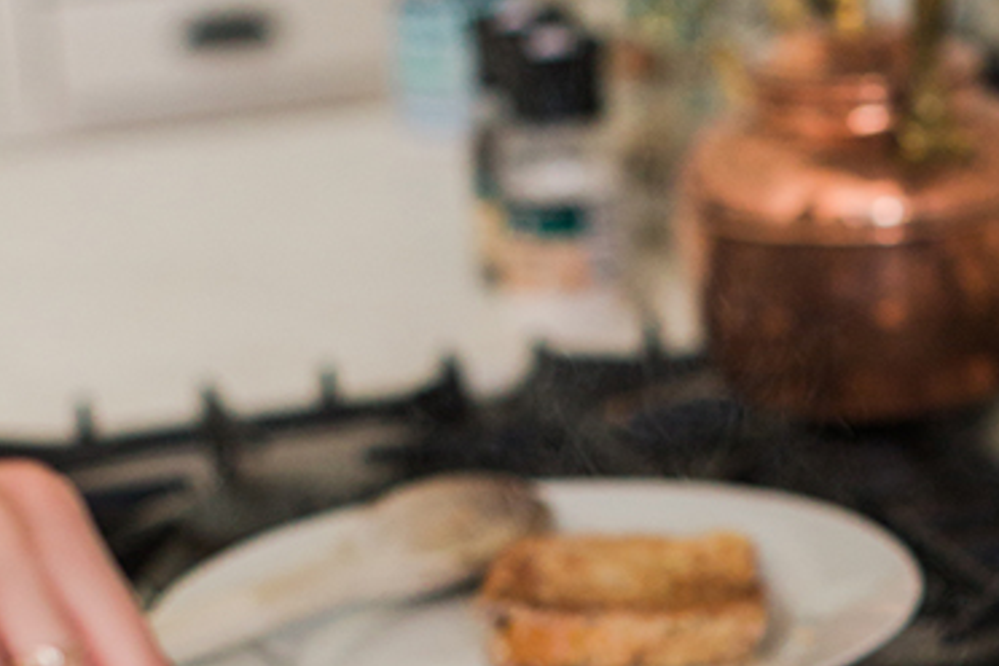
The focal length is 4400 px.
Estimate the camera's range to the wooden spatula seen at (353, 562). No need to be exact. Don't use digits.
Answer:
one hundred fifty centimetres
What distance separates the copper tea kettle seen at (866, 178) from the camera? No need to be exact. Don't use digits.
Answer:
one hundred sixty-five centimetres
